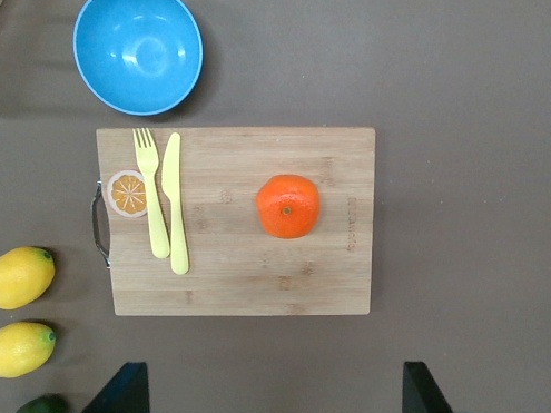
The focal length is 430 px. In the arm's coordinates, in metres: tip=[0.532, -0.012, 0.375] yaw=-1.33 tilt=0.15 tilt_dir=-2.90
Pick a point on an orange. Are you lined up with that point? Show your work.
Orange: at (289, 198)
Spot straight below the gripper: (294, 197)
Gap right in the image ≈ -0.004 m
Gap up in the image ≈ -0.001 m
Image right, in the arm's axes = (cos(yaw), sin(yaw)) = (cos(-1.33), sin(-1.33)) = (0.238, -0.971)
Image up, in the arm's axes = (-sin(yaw), cos(yaw)) = (0.971, 0.238)
Move = gap right * image right + gap up * image up = -0.004 * (0.238, -0.971) + (-0.001) * (0.971, 0.238) = (-0.002, 0.004) m
Target = tip + move = (0.532, -0.012) + (-0.002, 0.004) = (0.530, -0.008) m
Length of the move = sqrt((-0.002)^2 + 0.004^2) = 0.004 m
Lined up (within 0.02 m)? 0.004 < 0.02, so yes
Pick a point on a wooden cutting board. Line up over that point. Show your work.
Wooden cutting board: at (247, 271)
Spot straight below the gripper: (294, 197)
Gap right in the image ≈ -0.062 m
Gap up in the image ≈ -0.104 m
Image right, in the arm's axes = (cos(yaw), sin(yaw)) = (cos(-1.33), sin(-1.33)) = (0.238, -0.971)
Image up, in the arm's axes = (-sin(yaw), cos(yaw)) = (0.971, 0.238)
Move = gap right * image right + gap up * image up = -0.062 * (0.238, -0.971) + (-0.104) * (0.971, 0.238) = (-0.116, 0.035) m
Target = tip + move = (0.532, -0.012) + (-0.116, 0.035) = (0.416, 0.023) m
Length of the move = sqrt((-0.116)^2 + 0.035^2) = 0.121 m
Lined up already (within 0.02 m)? 0.121 >= 0.02, so no
